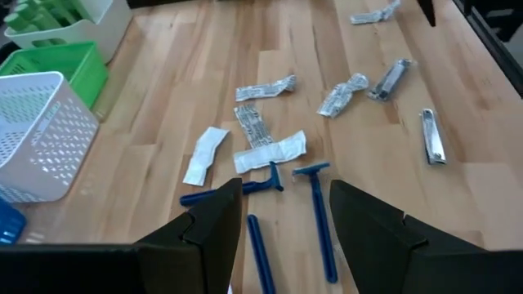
Query: Which way is the blue basket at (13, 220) from the fingertips, left or right, and how far? Spell it out.
Result: Left twenty-nine centimetres
Query: State the up/down offset of the blue basket from the gripper's pointing line in the gripper frame. Spell it out.
Result: Down twelve centimetres
Query: I'm aiming for the blue razor at (251, 187): left or right from here?
Result: Left
Query: How much farther forward along the tool axis is the blue razor at (251, 187) than the fingertips? Spell it out.
Result: Sixteen centimetres
Query: Give the along-axis distance from the fingertip plane to the blue basket. Spell it out.
Result: Fifteen centimetres
